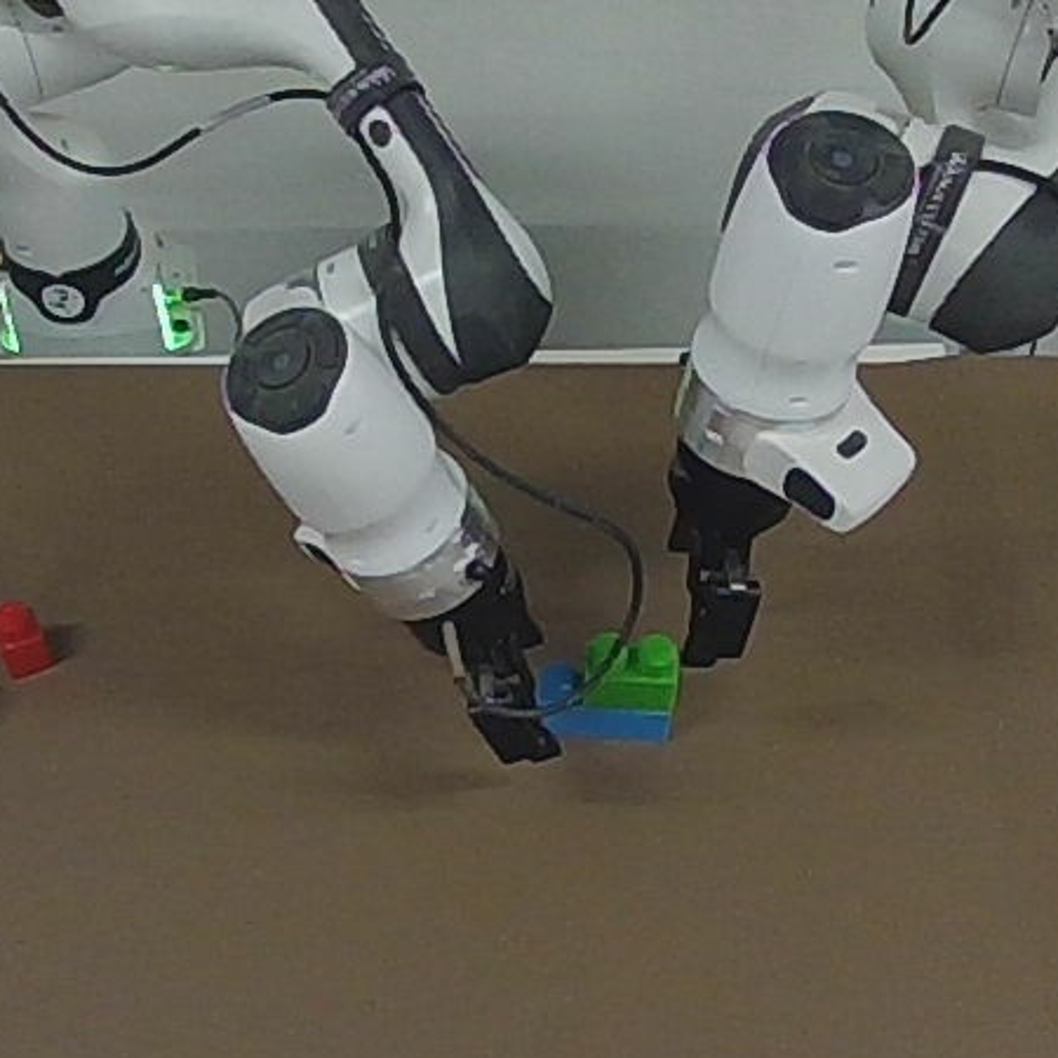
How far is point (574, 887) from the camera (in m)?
0.96
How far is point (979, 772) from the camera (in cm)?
101.5
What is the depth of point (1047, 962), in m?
0.93
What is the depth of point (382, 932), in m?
0.94
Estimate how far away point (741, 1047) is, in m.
0.90
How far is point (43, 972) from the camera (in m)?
0.92
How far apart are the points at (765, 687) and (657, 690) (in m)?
0.12
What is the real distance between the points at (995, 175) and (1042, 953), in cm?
49.9
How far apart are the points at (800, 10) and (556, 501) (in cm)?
86.1
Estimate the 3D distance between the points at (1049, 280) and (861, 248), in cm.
12.3
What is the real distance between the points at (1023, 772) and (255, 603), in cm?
57.3
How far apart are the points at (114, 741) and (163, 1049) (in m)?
0.23
